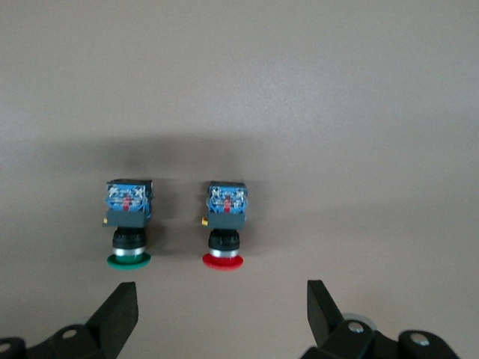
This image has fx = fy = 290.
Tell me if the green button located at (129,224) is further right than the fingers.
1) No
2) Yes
1
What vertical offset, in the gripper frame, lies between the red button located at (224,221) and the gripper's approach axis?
0.013m up.
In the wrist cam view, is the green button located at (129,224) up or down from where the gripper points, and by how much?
0.011m up.
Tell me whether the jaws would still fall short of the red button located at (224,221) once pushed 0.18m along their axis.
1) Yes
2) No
2
